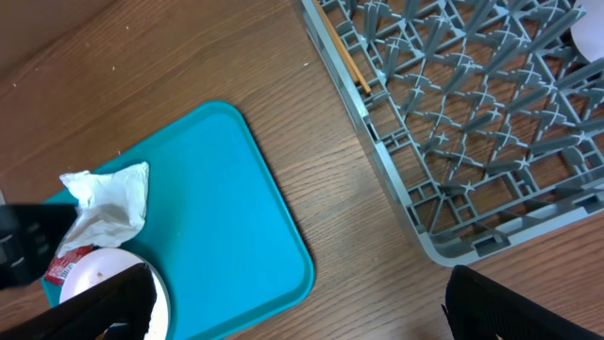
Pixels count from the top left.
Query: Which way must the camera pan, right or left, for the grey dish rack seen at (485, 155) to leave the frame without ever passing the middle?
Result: left
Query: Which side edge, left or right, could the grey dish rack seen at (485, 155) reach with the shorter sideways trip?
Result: right
